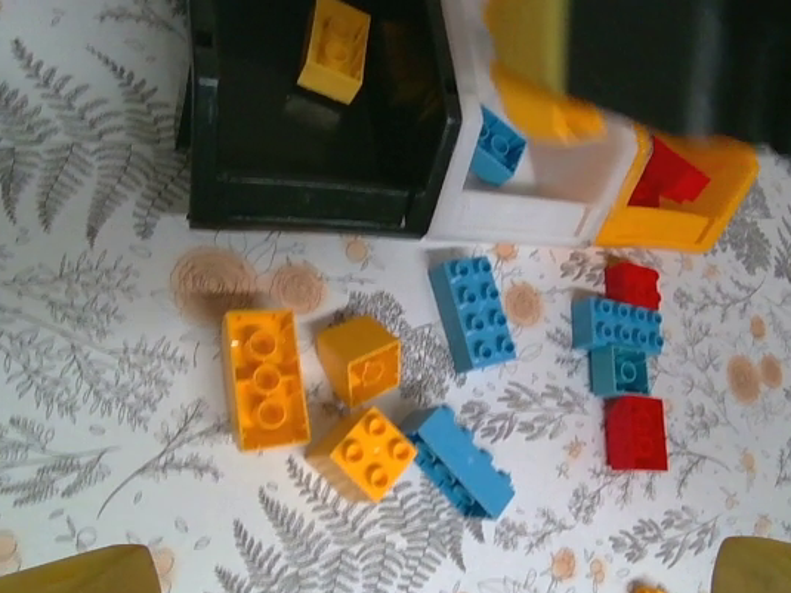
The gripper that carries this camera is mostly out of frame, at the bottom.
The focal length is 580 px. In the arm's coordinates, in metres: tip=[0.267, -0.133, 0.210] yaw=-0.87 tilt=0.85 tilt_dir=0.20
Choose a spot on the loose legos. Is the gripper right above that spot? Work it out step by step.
Loose legos: at (473, 311)
Going straight down, the gripper lands at: (225, 535)
Error right in the image: about 0.123 m
Error up in the image: about 0.119 m
Image right, in the arm's axes = (cos(yaw), sin(yaw)) = (cos(-0.87), sin(-0.87)) = (0.645, -0.764)
Image up, in the arm's axes = (-sin(yaw), cos(yaw)) = (0.764, 0.645)
Move = error right * image right + error up * image up = 0.123 * (0.645, -0.764) + 0.119 * (0.764, 0.645) = (0.170, -0.017) m
New position = tip + move = (0.267, -0.133) + (0.170, -0.017) = (0.437, -0.150) m
Distance to move = sqrt(0.170^2 + (-0.017)^2) = 0.171 m
Lined up (within 0.02 m)? 0.171 >= 0.02, so no
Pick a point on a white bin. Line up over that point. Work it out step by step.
White bin: at (537, 222)
Going straight down, the gripper lands at: (225, 535)
Error right in the image: about 0.156 m
Error up in the image: about 0.173 m
Image right, in the arm's axes = (cos(yaw), sin(yaw)) = (cos(-0.87), sin(-0.87)) = (0.645, -0.764)
Image up, in the arm's axes = (-sin(yaw), cos(yaw)) = (0.764, 0.645)
Move = error right * image right + error up * image up = 0.156 * (0.645, -0.764) + 0.173 * (0.764, 0.645) = (0.233, -0.008) m
New position = tip + move = (0.267, -0.133) + (0.233, -0.008) = (0.500, -0.141) m
Distance to move = sqrt(0.233^2 + (-0.008)^2) = 0.233 m
Lined up before the move (within 0.02 m)? 0.233 >= 0.02, so no
